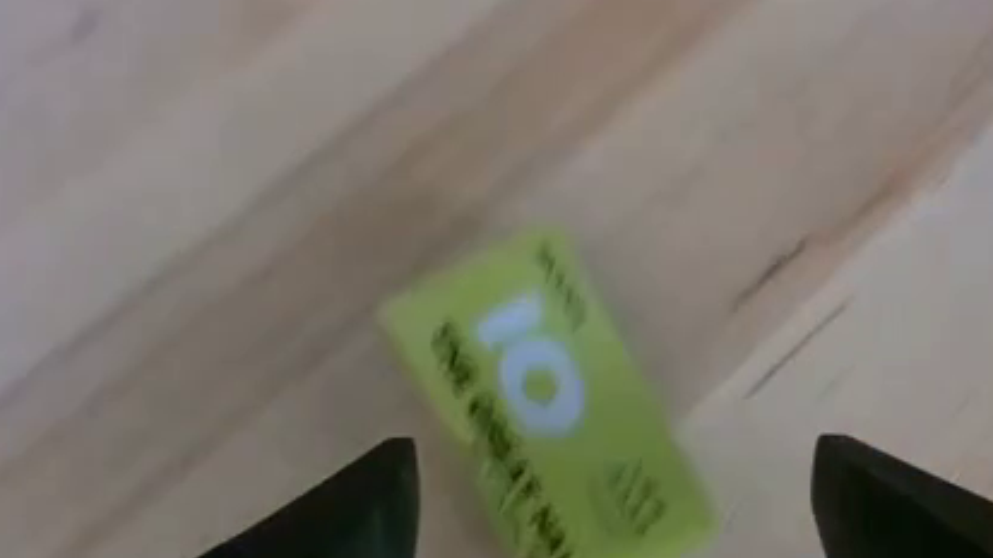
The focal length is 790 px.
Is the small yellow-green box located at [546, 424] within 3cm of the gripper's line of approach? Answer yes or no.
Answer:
yes
